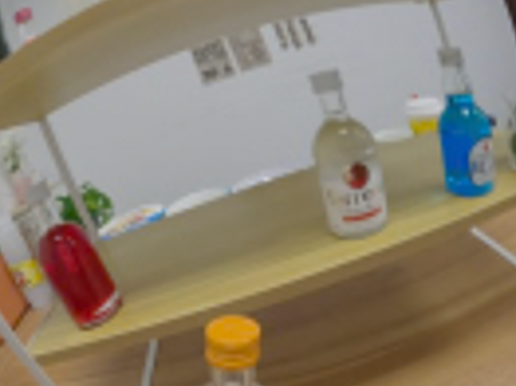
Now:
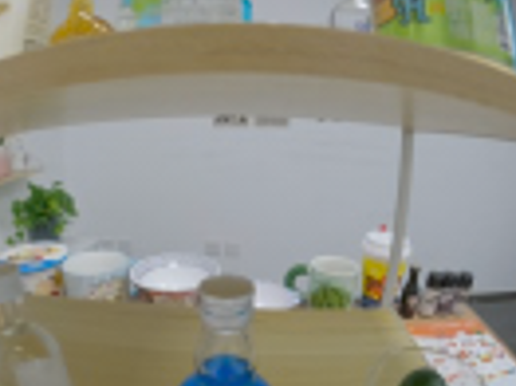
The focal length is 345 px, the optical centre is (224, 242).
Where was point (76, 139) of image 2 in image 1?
[78, 146]
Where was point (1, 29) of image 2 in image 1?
out of view
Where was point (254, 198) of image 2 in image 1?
[264, 138]
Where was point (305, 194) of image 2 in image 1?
[309, 118]
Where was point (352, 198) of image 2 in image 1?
[351, 108]
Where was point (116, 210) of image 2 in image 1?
[140, 196]
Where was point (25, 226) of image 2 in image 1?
hidden
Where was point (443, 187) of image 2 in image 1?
[426, 73]
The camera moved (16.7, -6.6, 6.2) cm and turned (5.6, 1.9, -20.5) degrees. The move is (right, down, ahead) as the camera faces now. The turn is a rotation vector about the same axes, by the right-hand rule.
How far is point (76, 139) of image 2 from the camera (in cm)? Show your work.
In image 1: (78, 146)
Lens distortion: too large to triangulate
Depth ≈ 187.1 cm
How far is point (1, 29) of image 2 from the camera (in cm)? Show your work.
In image 1: out of view, so can't triangulate
Depth ≈ 8.2 cm
